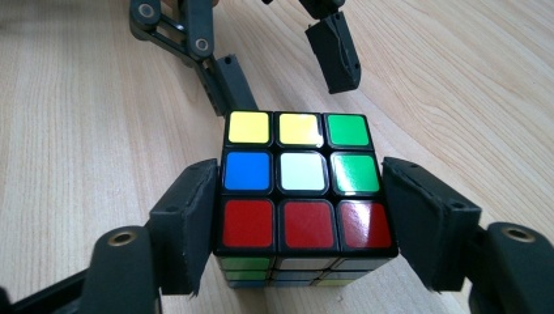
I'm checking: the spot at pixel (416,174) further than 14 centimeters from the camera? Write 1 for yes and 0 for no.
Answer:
0
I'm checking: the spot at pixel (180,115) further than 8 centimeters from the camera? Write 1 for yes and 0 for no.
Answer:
1
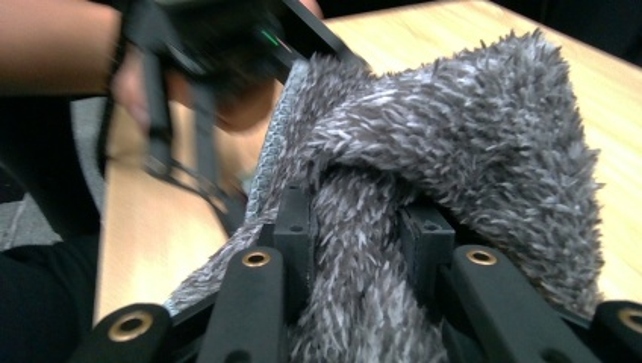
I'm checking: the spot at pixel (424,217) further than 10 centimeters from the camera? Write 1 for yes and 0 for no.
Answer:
0
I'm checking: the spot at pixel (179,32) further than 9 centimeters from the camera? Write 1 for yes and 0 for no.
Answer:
1
